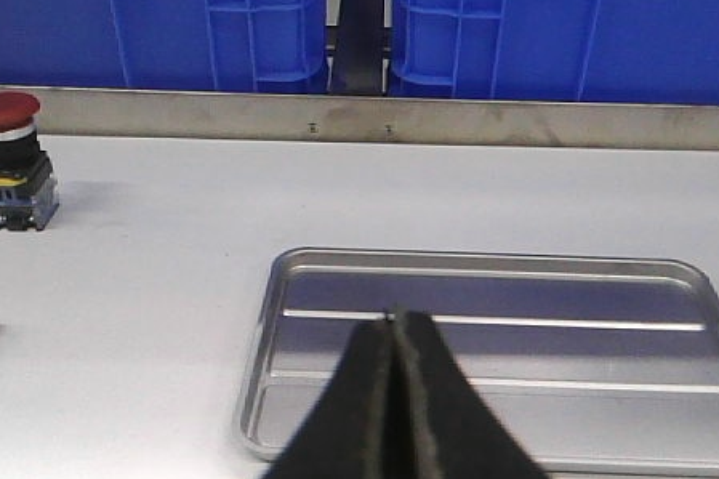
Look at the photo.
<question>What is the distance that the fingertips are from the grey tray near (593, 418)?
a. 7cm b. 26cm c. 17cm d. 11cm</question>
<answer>b.</answer>
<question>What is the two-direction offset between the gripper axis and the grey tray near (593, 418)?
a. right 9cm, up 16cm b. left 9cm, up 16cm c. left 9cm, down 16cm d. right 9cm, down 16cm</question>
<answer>d.</answer>
